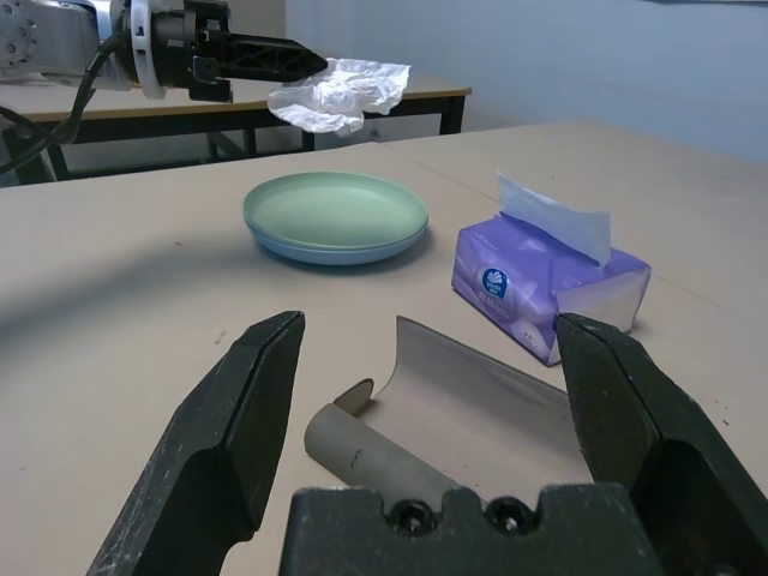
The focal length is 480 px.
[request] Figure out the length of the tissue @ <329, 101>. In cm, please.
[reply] 8.9 cm
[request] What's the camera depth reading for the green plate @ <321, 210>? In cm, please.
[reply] 52.2 cm
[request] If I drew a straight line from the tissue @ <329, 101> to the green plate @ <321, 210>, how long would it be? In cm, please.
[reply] 19.5 cm
